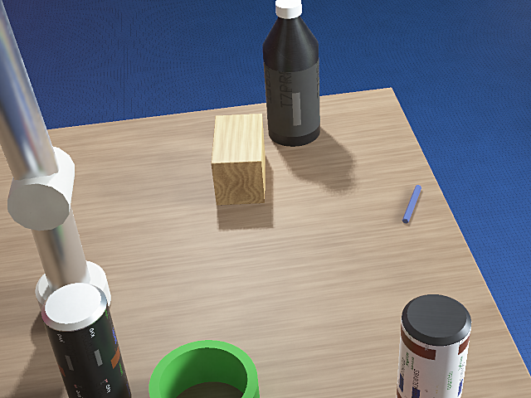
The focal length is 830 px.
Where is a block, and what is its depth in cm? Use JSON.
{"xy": [238, 159], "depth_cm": 93.1}
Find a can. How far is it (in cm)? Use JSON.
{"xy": [85, 342], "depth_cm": 66.5}
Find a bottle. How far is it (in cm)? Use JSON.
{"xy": [291, 78], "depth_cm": 98.6}
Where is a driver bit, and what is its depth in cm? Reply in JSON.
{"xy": [411, 204], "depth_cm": 93.8}
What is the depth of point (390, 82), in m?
2.329
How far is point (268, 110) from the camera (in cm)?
104.0
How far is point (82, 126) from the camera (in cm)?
111.5
